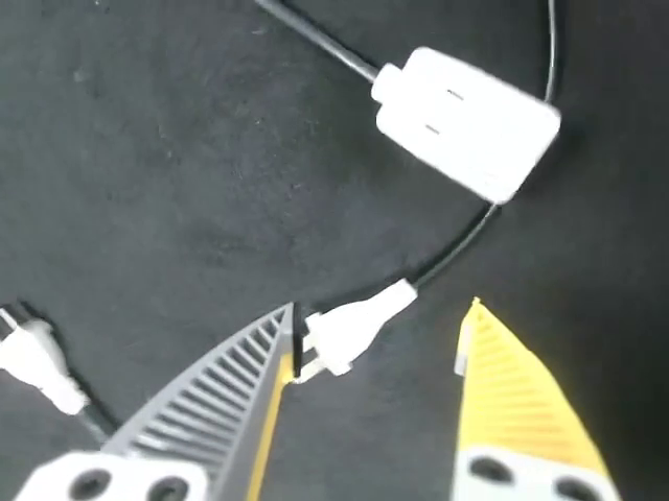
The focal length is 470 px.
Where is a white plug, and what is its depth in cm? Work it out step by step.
Location: (342, 333)
Edges: (343, 304), (362, 353)
Span in pixels = √((362 − 343)² + (353 − 304)²) = 53 px
Physical span ≈ 1.9 cm
Distance = focal length × physical span ÷ span in pixels = 470 × 1.9 ÷ 53 = 16.8 cm
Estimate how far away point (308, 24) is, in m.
0.17
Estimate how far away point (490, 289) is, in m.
0.17
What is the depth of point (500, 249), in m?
0.17
